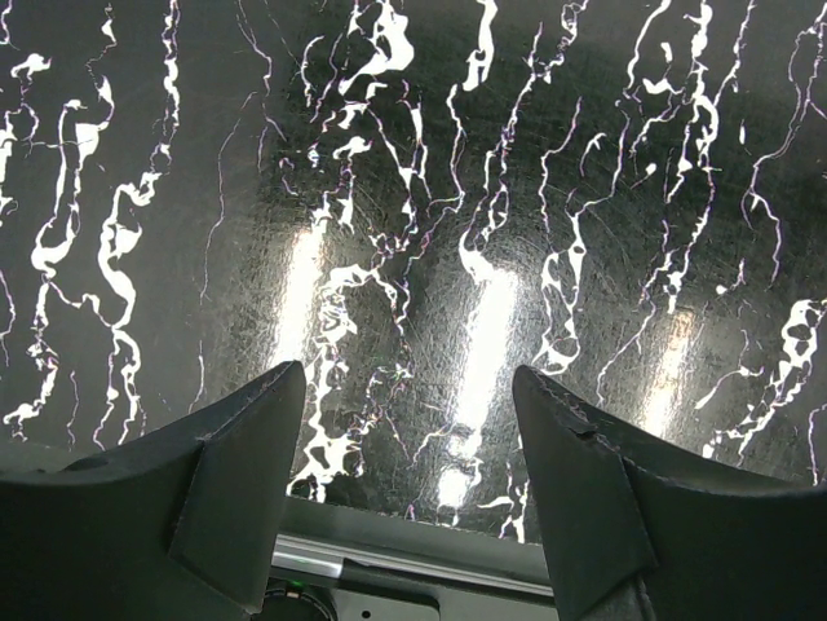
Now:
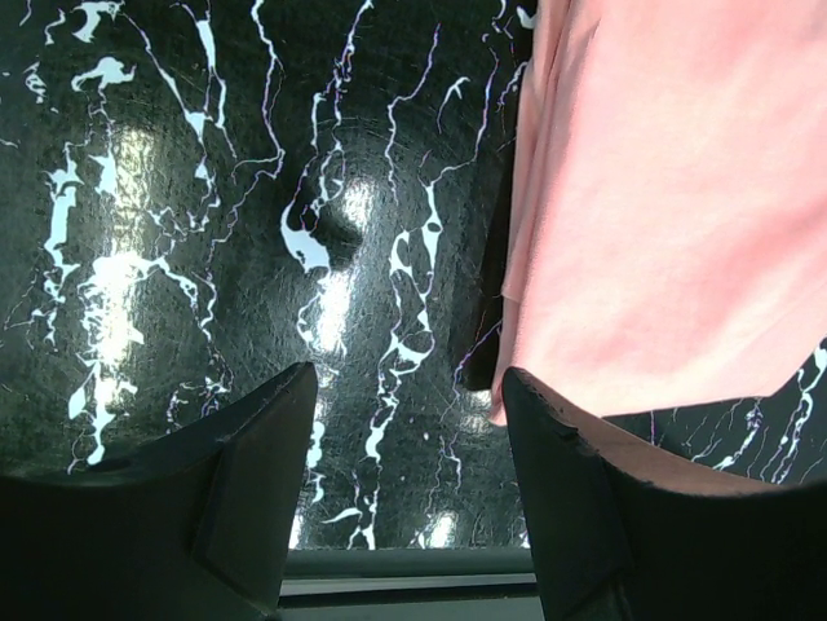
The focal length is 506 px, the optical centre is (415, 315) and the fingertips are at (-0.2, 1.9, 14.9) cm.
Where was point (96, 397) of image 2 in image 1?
[320, 373]
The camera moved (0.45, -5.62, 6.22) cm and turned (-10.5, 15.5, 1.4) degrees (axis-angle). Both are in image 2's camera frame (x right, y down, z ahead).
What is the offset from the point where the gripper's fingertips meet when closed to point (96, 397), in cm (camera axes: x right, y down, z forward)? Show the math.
In image 1: (320, 373)
Lens distortion: small
Without the rotation = (320, 373) rotated by (10.5, -15.5, -1.4) degrees = (168, 285)
Disparity in y = 285 - 397 = -112 px
Pixels from centre = 285 - 315 = -30 px
Depth = (focal length · move down - pixels from centre · move ahead) / disparity = (506 · (-5.62) - (-30) · 6.22) / (-112) = (-2843.72 - (-186.6)) / (-112) = -2657.12 / (-112) = 23.7 cm
Right of the camera ≈ -15.2 cm
Down from the camera ≈ 3.9 cm
Offset = (right, down, depth) - fingertips = (-15.2, 3.9, 23.7) - (-0.2, 1.9, 14.9) = (-15.0, 2.0, 8.8) cm
Between the fingers? no
